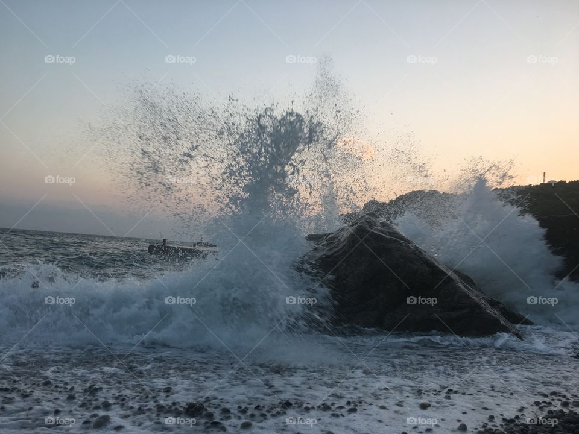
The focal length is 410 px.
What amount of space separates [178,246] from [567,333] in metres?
44.0

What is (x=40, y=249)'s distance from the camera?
33719mm

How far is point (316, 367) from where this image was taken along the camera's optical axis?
269 inches

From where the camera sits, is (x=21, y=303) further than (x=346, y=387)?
Yes

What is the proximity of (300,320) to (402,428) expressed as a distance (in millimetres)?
4734

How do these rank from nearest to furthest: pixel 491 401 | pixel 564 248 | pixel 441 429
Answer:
pixel 441 429 → pixel 491 401 → pixel 564 248

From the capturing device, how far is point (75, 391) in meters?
5.35

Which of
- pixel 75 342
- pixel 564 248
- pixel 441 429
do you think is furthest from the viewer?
pixel 564 248

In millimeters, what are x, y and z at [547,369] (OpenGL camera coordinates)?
(4619, -2732, -7262)

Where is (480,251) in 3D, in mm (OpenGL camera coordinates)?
(8056, -1459, -17094)

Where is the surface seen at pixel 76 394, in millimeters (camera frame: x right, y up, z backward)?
(-2753, -2293, -5246)

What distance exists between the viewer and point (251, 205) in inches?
454

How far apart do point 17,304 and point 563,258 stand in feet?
63.0

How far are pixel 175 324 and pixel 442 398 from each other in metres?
5.46

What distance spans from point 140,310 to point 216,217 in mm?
3427

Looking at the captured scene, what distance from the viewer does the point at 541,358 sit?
26.6 ft

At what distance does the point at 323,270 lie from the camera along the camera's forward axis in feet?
36.1

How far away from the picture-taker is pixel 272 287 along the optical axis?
960cm

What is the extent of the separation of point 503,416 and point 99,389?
5.18 metres

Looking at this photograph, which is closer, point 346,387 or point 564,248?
point 346,387

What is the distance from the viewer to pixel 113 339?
8.24m

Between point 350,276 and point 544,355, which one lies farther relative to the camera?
point 350,276

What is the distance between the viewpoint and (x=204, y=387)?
568 centimetres
